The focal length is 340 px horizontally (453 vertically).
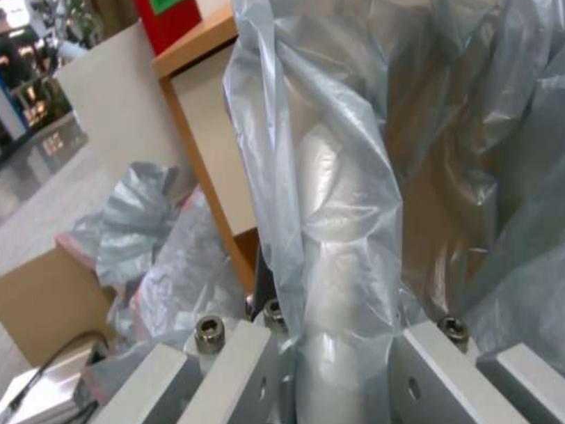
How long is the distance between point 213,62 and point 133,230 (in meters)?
0.53

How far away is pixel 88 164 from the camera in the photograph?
8.473ft

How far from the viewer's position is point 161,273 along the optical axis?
574mm

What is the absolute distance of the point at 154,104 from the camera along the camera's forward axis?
35.97 inches

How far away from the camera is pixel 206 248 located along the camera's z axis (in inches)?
22.16

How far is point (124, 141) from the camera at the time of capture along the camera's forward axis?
0.94 meters

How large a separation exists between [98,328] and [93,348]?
4.9 centimetres

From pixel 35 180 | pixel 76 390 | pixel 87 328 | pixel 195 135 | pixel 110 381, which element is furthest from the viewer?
pixel 35 180

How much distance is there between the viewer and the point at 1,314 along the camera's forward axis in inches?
32.94

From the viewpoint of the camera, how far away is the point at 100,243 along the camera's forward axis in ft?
2.42

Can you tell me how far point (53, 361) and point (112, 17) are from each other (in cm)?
70.2

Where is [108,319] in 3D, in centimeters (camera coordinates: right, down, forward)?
(-39.3, 18.3, 76.0)

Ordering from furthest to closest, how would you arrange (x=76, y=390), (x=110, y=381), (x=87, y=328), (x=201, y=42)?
(x=87, y=328) > (x=76, y=390) > (x=110, y=381) > (x=201, y=42)

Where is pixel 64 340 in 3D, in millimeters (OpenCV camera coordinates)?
(-561, 248, 858)

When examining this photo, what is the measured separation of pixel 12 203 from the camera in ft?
8.72

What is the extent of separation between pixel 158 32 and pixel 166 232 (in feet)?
1.12

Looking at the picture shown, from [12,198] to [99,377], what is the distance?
3030 millimetres

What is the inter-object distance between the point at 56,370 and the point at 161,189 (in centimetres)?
40.9

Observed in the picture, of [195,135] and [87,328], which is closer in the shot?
[195,135]

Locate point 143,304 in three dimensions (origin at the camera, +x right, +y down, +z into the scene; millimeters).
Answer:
(-236, 118, 574)

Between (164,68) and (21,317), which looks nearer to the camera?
(164,68)

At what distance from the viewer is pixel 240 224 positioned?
0.40 meters

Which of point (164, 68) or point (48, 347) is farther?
point (48, 347)
